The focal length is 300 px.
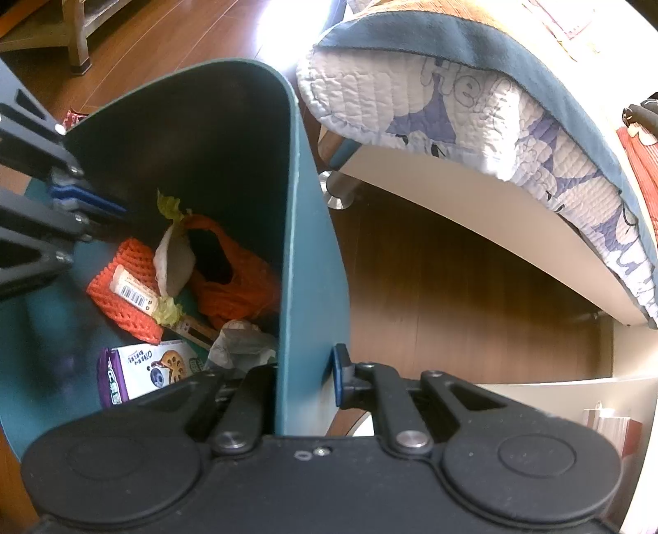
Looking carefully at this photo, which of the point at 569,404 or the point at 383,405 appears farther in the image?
the point at 569,404

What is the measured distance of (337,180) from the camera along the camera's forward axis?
483 mm

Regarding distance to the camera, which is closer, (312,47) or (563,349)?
(312,47)

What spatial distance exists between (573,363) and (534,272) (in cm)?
44.6

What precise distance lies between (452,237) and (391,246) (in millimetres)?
185

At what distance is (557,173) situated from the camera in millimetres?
215

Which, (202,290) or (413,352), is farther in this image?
(413,352)

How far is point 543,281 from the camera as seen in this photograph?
2.609 feet

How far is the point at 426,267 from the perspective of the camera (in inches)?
23.19

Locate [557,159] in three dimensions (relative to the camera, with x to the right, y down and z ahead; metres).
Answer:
(0.218, -0.114, 0.204)

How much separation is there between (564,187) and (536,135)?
0.245 feet

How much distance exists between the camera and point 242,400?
0.251 feet

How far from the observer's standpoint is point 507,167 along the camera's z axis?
7.53 inches

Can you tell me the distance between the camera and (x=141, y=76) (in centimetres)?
43.2

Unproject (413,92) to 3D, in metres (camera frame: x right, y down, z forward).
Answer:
(0.072, -0.150, 0.201)

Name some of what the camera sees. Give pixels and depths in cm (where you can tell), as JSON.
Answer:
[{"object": "wooden furniture leg", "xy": [76, 45]}, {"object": "quilt", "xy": [473, 115], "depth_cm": 18.9}, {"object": "purple snack packet", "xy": [152, 370]}, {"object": "pale cabbage leaf", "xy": [175, 259]}, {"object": "teal bin", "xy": [313, 267]}]

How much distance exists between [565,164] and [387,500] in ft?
1.02

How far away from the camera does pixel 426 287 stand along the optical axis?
0.58 metres
